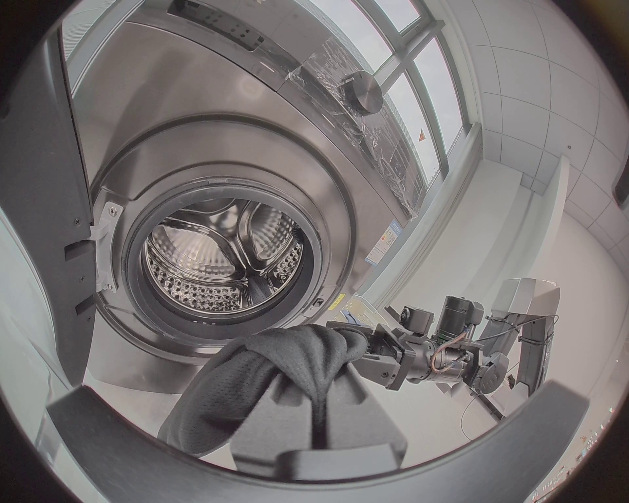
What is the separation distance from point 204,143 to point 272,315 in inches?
13.40

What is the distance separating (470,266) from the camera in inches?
66.38

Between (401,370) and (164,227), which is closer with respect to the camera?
(401,370)

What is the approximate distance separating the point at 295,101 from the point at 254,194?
4.49 inches

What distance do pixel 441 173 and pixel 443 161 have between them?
0.146m

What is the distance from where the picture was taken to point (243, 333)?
0.324 meters

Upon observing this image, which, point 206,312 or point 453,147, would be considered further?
point 453,147

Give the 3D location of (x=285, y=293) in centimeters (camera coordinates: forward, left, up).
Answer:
(38.1, 6.8, -9.8)

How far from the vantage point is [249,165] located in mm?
173

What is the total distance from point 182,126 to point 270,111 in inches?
3.52

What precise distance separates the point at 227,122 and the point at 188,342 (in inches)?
13.83

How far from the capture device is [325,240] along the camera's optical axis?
0.286 meters

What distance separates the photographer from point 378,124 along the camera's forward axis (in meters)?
0.200

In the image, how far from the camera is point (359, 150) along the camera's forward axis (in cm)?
21.1

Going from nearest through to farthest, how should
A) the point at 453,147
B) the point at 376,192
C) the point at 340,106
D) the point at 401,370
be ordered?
1. the point at 401,370
2. the point at 340,106
3. the point at 376,192
4. the point at 453,147

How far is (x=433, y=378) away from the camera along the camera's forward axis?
160 mm

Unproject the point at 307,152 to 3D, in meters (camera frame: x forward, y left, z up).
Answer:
(0.190, 0.010, 0.121)

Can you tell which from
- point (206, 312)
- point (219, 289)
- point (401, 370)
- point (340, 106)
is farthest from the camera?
point (219, 289)

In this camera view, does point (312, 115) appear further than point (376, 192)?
No

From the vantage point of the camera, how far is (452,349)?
167 millimetres

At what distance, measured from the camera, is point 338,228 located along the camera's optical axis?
0.285 metres

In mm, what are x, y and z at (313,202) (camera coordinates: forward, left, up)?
(240, 3, 70)

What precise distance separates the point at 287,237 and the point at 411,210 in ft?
1.342
